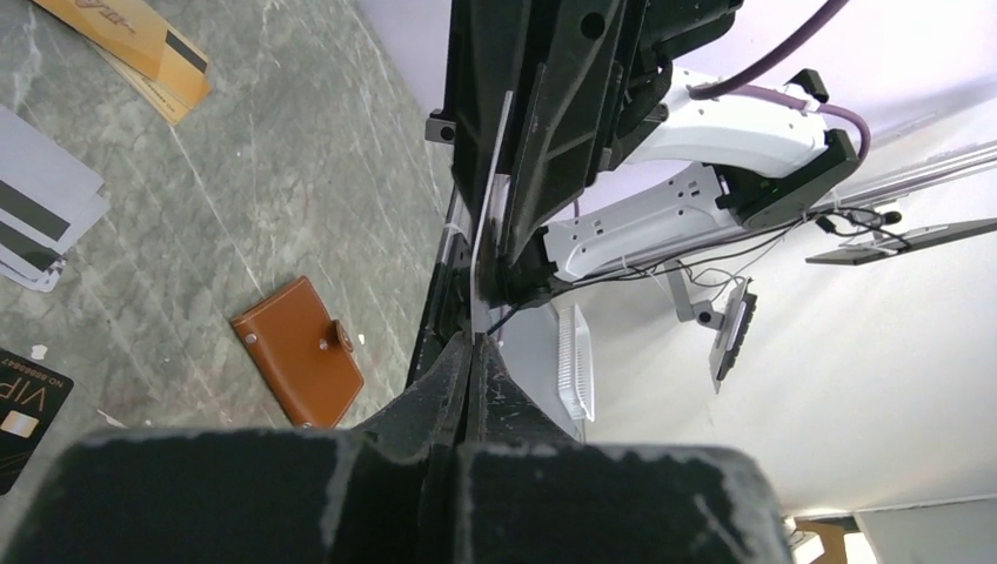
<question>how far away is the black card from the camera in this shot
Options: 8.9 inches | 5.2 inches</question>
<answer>8.9 inches</answer>
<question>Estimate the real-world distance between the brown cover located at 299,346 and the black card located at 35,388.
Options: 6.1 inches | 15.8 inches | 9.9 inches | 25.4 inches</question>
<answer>6.1 inches</answer>
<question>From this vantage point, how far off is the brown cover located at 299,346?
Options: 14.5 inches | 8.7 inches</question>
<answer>14.5 inches</answer>
